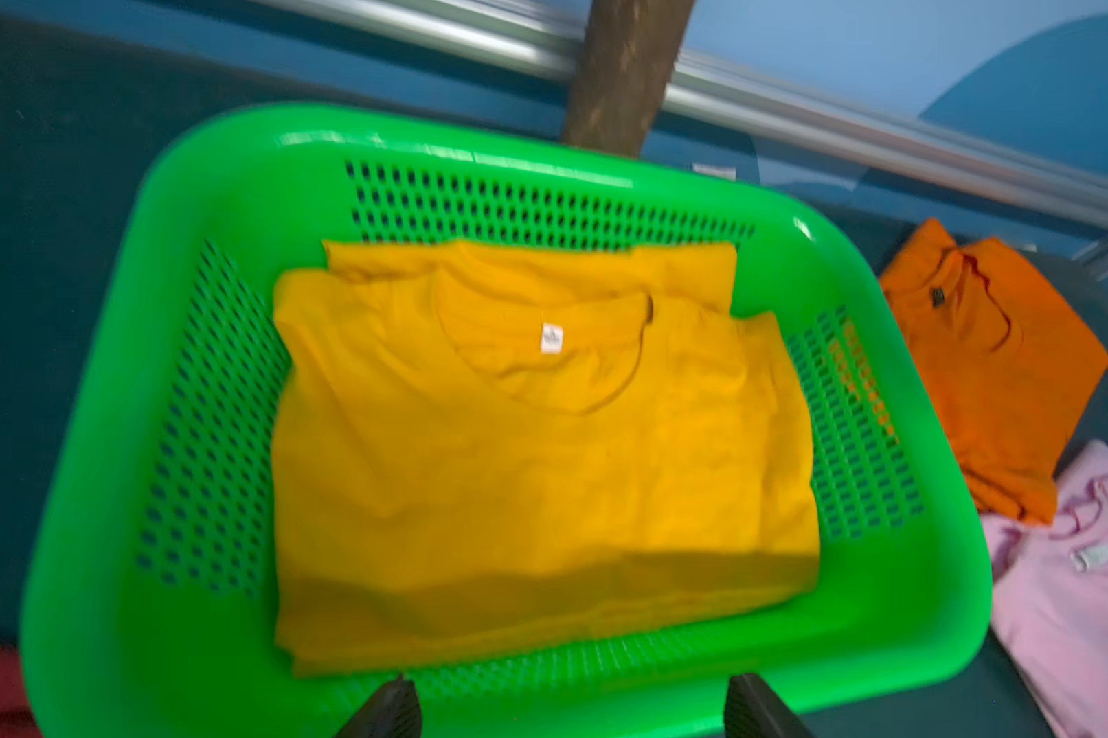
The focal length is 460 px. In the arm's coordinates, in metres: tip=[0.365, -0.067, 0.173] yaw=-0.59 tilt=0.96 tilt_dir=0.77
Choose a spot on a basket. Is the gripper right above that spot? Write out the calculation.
Basket: pixel (102, 546)
Going straight down, the gripper lands at: (497, 653)
Offset right in the picture ≈ -0.122 m
Offset up in the picture ≈ 0.027 m
Picture right, in the arm's axes = (cos(yaw), sin(yaw)) = (cos(-0.59), sin(-0.59)) = (0.831, -0.556)
Picture up, in the arm's axes = (-sin(yaw), cos(yaw)) = (0.556, 0.831)
Move = offset right × picture right + offset up × picture up = -0.122 × (0.831, -0.556) + 0.027 × (0.556, 0.831) = (-0.086, 0.090) m
New position = tip + move = (0.365, -0.067) + (-0.086, 0.090) = (0.279, 0.023) m
Distance to move = √((-0.086)² + 0.090²) = 0.124 m
Lined up (within 0.02 m)? 0.124 ≥ 0.02, so no
